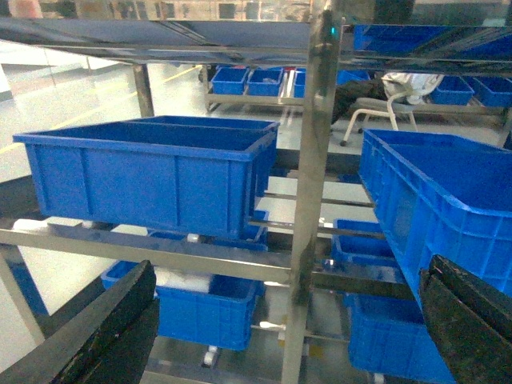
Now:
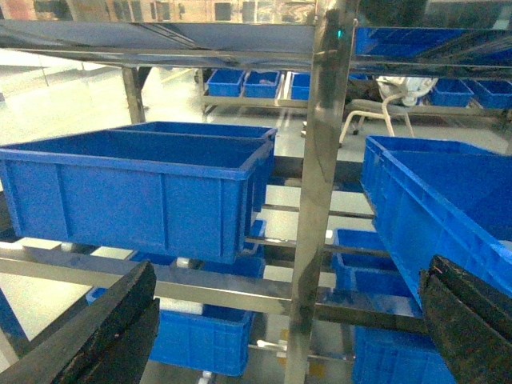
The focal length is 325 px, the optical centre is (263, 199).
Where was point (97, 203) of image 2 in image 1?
[116, 184]
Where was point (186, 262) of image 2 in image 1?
[195, 237]
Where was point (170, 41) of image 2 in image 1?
[183, 37]
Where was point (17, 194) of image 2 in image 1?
[44, 177]
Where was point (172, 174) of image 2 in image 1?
[184, 156]
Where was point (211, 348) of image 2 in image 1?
[217, 324]
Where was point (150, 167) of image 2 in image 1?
[165, 150]
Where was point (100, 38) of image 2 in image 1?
[120, 34]
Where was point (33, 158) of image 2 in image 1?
[59, 142]
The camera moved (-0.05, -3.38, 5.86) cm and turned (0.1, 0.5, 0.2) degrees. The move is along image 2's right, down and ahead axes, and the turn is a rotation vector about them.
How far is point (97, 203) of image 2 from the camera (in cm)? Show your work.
In image 1: (116, 184)
Lens distortion: small
Without the rotation = (116, 184) rotated by (-0.1, -0.5, -0.2) degrees = (113, 185)
Parallax in y = 185 - 203 = -18 px
Pixels from centre = 185 - 199 = -14 px
Depth = (focal length * move down - pixels from centre * move ahead) / parallax = (325 * (-3.38) - (-14) * 5.86) / (-18) = (-1098.5 - (-82.04)) / (-18) = -1016.46 / (-18) = 56.5 cm
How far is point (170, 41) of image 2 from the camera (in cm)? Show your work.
In image 1: (183, 37)
Lens distortion: small
Without the rotation = (183, 37) rotated by (-0.1, -0.5, -0.2) degrees = (179, 38)
Parallax in x = 179 - 170 = 9 px, too small to triangulate
Depth: about 48.1 cm
